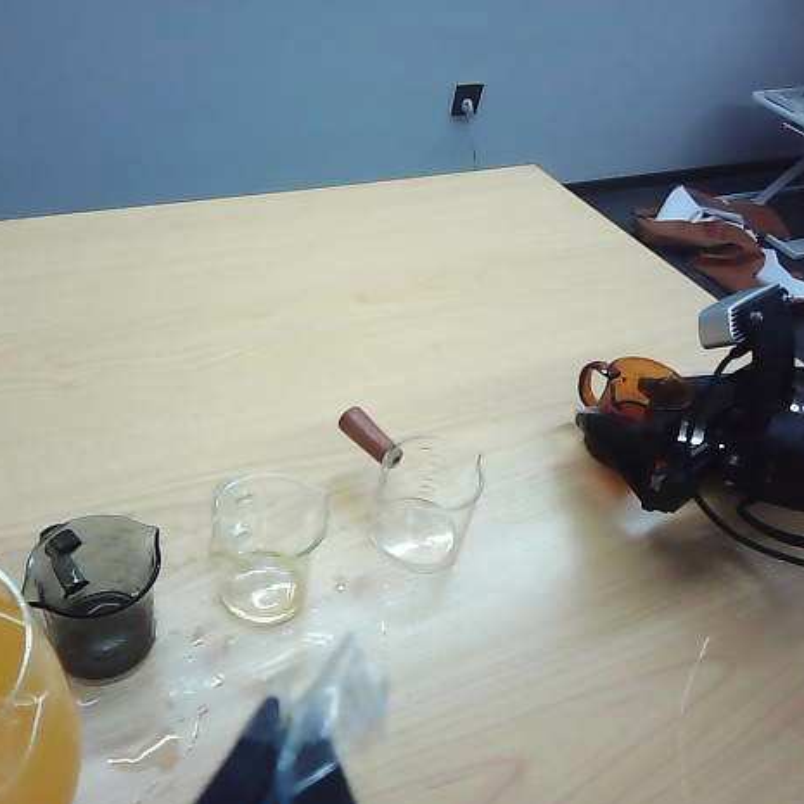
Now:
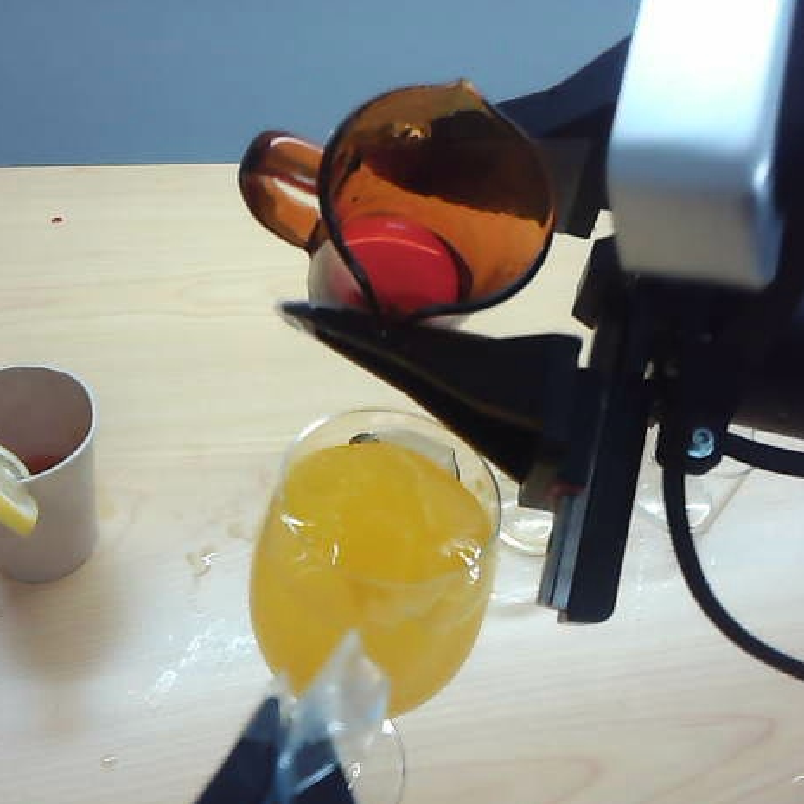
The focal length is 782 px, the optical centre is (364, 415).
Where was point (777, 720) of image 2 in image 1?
[523, 759]
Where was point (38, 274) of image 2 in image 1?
out of view
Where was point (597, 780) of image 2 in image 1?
out of view
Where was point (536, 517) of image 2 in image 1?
[274, 582]
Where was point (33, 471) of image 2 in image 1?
out of view
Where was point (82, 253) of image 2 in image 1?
out of view
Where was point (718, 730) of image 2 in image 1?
[463, 784]
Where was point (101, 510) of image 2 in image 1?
out of view
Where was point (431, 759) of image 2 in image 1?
out of view
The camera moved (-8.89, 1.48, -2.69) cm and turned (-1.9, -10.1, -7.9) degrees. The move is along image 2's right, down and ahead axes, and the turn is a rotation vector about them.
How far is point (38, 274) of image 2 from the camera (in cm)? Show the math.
In image 1: out of view, so can't triangulate
Estimated depth: about 57.9 cm
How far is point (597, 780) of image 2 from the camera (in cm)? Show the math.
In image 1: out of view, so can't triangulate
Estimated depth: about 37.2 cm
